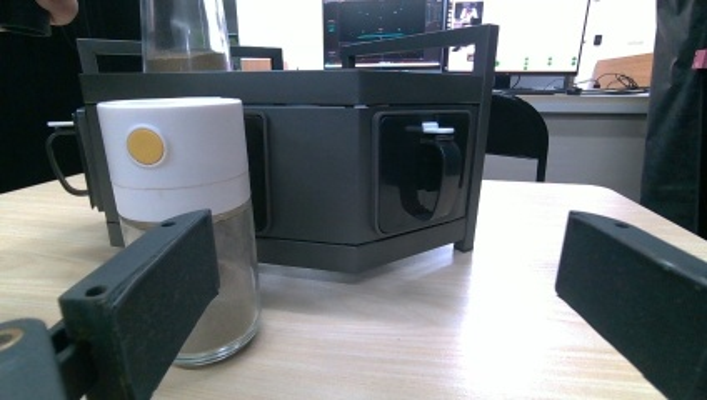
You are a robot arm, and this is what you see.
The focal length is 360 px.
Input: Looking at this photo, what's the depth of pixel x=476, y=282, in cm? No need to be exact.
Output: Maybe 26 cm.
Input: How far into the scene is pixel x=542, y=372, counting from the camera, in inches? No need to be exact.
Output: Roughly 7 in from the viewpoint.
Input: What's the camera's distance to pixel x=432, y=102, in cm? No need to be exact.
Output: Pixel x=432, y=102 sits about 25 cm away.
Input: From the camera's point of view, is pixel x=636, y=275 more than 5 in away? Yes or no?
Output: no
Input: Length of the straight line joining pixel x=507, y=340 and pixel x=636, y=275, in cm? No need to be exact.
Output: Around 14 cm.
